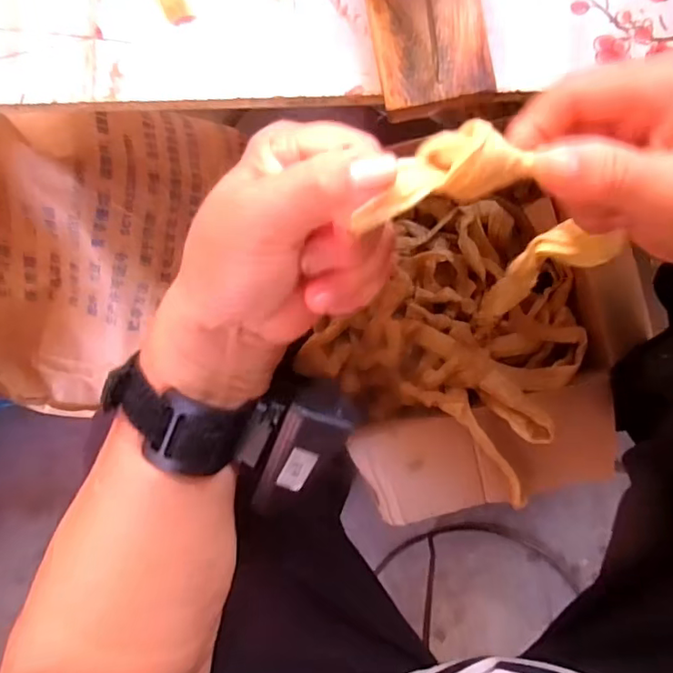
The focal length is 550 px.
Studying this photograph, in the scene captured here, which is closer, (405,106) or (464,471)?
(405,106)

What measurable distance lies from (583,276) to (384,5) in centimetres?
38.5

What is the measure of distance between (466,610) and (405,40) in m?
0.709

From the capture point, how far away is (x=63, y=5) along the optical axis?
0.331 m

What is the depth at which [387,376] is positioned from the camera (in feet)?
2.056

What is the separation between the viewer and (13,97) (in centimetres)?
33.4

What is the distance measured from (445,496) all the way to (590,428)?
0.181 metres

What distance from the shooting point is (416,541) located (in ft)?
2.462

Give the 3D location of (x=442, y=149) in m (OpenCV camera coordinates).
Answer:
(0.040, -0.069, 0.197)

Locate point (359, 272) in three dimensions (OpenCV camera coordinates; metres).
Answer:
(0.011, -0.026, 0.220)

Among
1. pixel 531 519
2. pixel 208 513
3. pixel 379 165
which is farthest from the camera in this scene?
pixel 531 519

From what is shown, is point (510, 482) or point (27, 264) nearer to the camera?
point (27, 264)

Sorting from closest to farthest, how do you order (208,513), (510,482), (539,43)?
(208,513) < (539,43) < (510,482)

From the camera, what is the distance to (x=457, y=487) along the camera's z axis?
0.628m

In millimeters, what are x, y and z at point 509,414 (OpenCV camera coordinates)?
(183, 79, 557)

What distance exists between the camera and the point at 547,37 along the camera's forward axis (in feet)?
0.970

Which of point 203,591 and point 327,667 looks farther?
point 327,667

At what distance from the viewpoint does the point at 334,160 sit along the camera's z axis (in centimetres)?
18.5

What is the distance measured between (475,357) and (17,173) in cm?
47.3

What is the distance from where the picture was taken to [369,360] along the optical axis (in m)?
0.620

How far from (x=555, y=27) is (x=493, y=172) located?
6.65 inches

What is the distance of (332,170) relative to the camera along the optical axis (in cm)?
18.3

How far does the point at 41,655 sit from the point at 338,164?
0.261 meters
